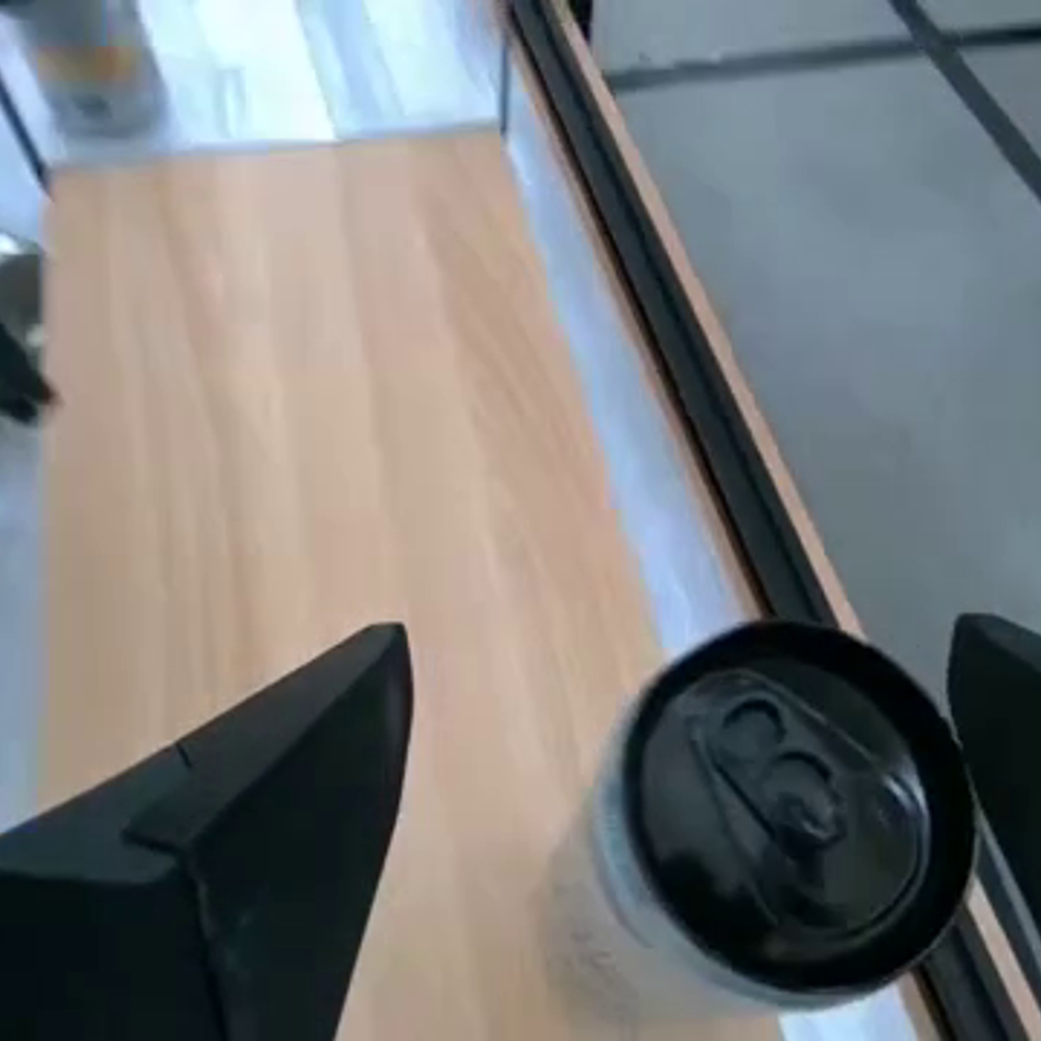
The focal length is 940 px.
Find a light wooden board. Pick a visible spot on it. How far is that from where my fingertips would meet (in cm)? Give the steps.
Where the fingertips would meet: at (681, 678), depth ≈ 10.9 cm
Light wooden board: at (325, 472), depth ≈ 33.5 cm
Forward = object depth - fingertip depth = 33.5 - 10.9 = 22.6 cm
Right of the fingertips ≈ -10.5 cm
Down from the fingertips ≈ -3.5 cm
Total distance = √(forward² + right² + down²) = √(22.6² + (-10.5)² + (-3.5)²) = 25.2 cm
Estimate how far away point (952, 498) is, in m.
1.446
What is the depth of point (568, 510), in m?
0.337
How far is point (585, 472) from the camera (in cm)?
34.5
